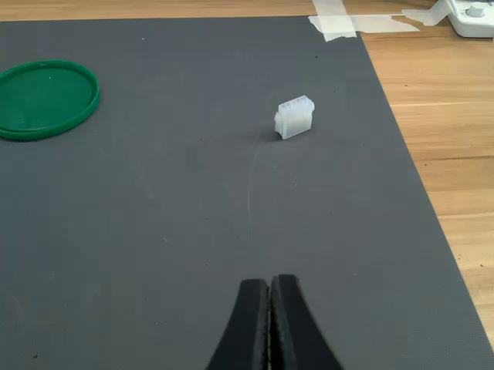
the white terminal at [294, 115] breadth ... 2.9 cm
3D dist the round green lid at [49, 96] to the white terminal at [294, 115] ... 18.6 cm
camera-to-white terminal at [294, 115] distance ... 32.7 cm
